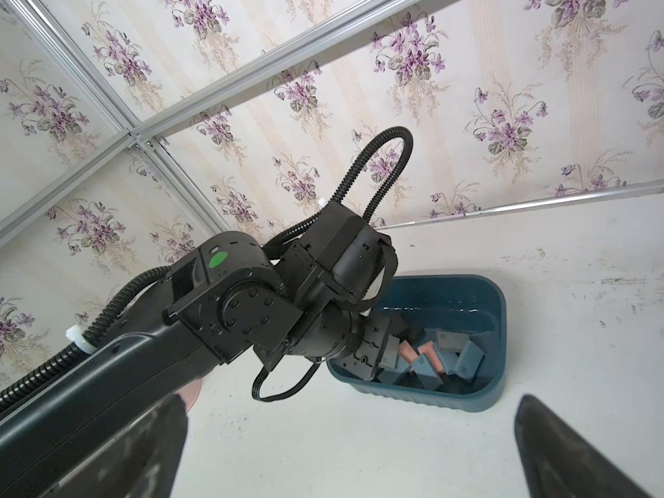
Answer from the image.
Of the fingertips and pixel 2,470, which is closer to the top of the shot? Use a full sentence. The fingertips are nearer the top of the shot than pixel 2,470.
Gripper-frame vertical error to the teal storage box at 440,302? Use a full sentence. The gripper's vertical error to the teal storage box at 440,302, expressed in its own frame, is 23.8 centimetres down.
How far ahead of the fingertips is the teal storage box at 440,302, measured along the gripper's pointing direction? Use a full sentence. The forward offset of the teal storage box at 440,302 from the gripper's fingertips along the tool axis is 34.5 centimetres.
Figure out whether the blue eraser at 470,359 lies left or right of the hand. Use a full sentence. Measured against the claw, the blue eraser at 470,359 lies right.
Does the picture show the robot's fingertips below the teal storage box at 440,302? Yes.
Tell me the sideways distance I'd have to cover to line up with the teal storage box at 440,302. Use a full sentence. The arm's lateral step to align the jaws with the teal storage box at 440,302 is 14.6 centimetres to the right.
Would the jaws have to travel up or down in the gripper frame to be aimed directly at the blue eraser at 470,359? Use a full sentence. To aim directly at the blue eraser at 470,359, the end effector must shift, in its own frame, down.
